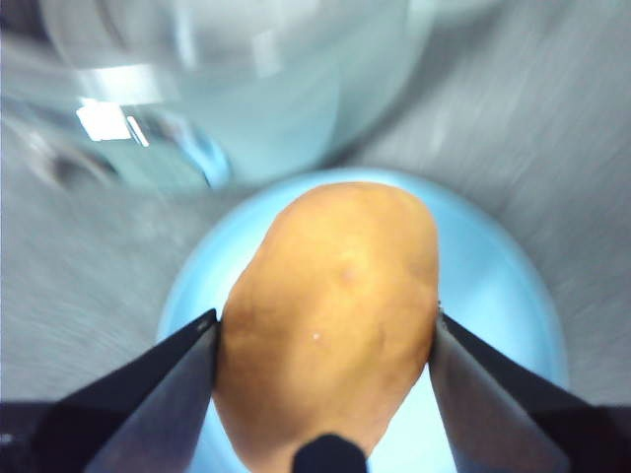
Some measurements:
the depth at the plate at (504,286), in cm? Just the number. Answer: 23.8
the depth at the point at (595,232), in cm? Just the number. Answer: 25.1
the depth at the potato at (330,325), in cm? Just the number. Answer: 9.9
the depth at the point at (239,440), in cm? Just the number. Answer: 10.9
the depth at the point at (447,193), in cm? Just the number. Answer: 25.8
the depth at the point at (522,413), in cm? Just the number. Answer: 8.2
